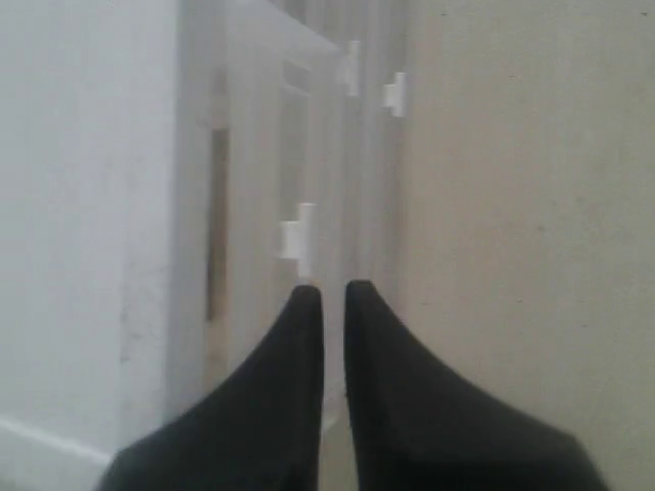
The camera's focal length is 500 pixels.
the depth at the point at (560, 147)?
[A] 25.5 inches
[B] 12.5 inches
[B] 12.5 inches
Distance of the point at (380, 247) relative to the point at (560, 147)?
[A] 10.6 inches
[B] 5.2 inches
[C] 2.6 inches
[B] 5.2 inches
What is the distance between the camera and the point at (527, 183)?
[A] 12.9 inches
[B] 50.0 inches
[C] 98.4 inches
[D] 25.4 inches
[A] 12.9 inches
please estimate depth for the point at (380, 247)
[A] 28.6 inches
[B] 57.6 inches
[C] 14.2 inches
[C] 14.2 inches
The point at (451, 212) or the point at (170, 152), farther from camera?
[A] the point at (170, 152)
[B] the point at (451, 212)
[B] the point at (451, 212)
